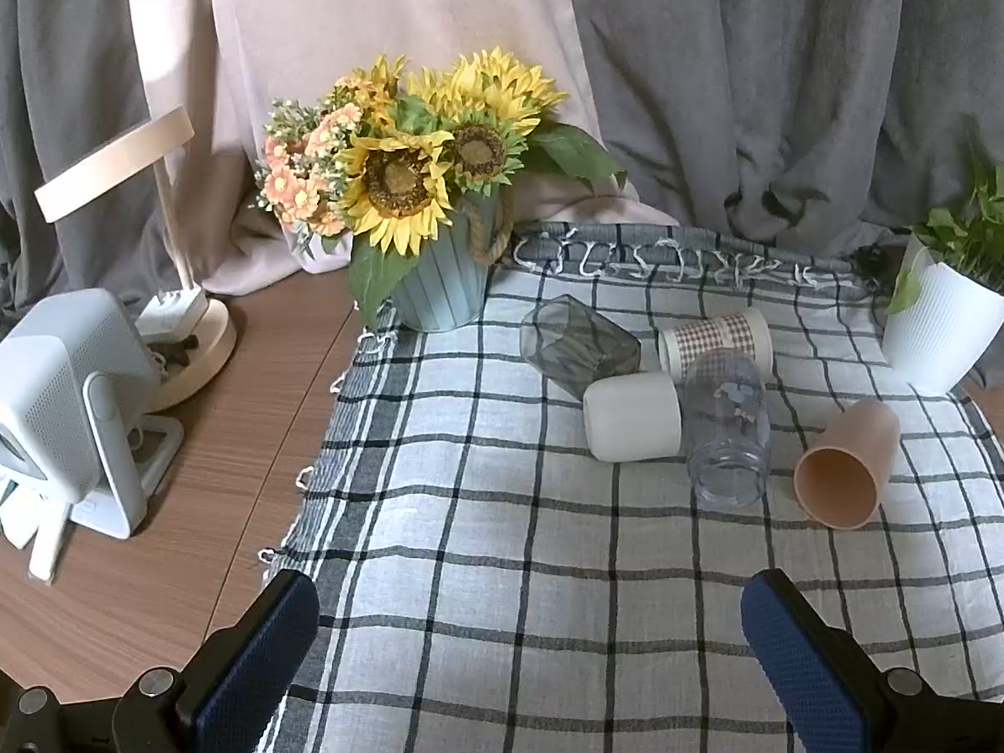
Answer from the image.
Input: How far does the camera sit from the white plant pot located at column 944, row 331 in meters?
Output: 0.395 m
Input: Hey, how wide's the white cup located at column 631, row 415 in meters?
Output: 0.070 m
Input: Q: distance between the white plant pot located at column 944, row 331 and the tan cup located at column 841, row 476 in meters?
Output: 0.217 m
